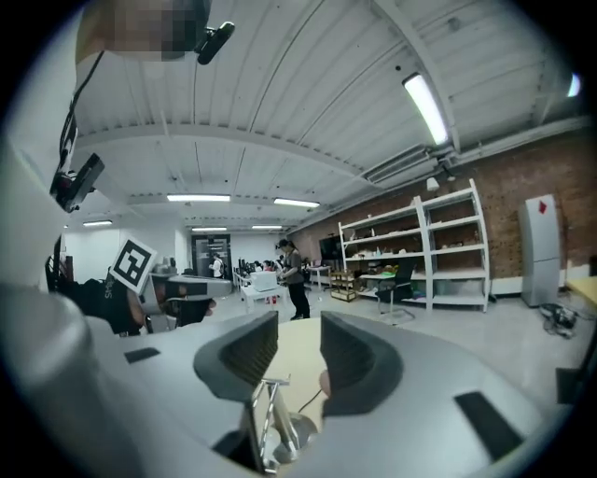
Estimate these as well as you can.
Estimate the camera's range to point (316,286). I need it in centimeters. 494.4
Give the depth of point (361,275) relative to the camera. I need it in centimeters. 307.7
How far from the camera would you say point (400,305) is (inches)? 87.7
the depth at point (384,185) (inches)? 108.9
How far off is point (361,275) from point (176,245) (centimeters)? 513.7
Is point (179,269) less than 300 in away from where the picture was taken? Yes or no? yes
